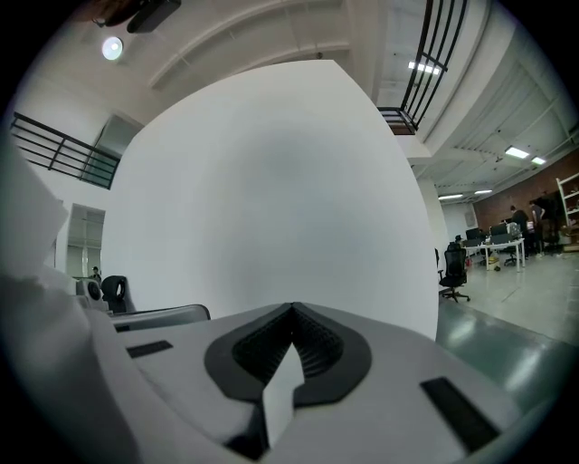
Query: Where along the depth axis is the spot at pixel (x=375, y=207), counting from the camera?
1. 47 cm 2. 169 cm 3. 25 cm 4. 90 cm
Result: 3
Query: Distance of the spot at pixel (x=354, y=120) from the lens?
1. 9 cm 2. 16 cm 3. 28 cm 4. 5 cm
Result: 3
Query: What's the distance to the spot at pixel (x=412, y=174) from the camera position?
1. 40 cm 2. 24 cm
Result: 2
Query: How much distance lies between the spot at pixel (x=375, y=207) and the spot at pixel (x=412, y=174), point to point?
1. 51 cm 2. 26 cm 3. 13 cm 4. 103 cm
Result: 3
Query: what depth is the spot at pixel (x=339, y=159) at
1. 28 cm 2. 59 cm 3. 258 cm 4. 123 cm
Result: 1
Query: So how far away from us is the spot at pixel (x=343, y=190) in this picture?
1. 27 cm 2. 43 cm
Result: 1
